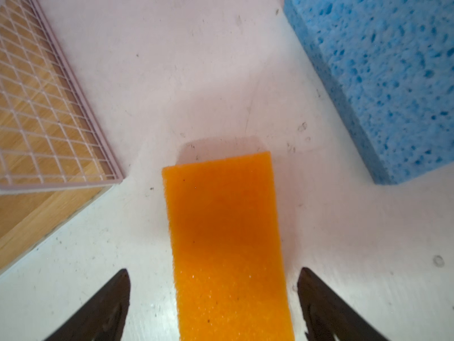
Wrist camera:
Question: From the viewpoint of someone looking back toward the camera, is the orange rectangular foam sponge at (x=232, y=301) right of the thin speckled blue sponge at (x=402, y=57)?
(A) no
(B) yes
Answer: (B) yes

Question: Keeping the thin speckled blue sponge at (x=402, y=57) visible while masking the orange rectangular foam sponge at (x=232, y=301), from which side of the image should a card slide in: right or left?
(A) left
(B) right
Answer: (A) left

